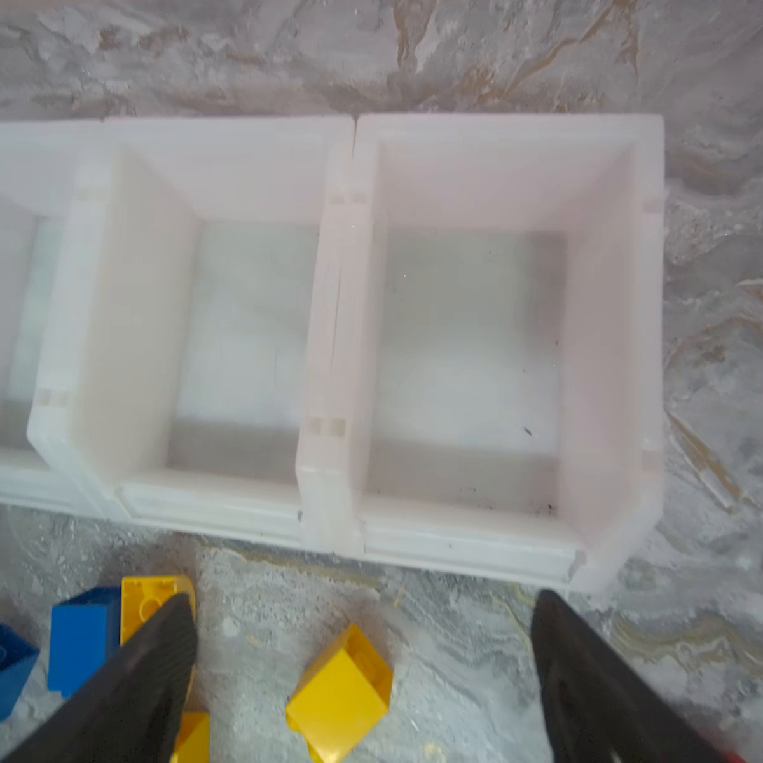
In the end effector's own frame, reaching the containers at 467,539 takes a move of 4.7 cm to the right, 5.5 cm down and 7.5 cm forward.
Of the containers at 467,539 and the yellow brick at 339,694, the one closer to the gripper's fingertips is the containers.
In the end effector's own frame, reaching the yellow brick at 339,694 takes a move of 0.9 cm to the left, 12.4 cm down and 5.3 cm forward.
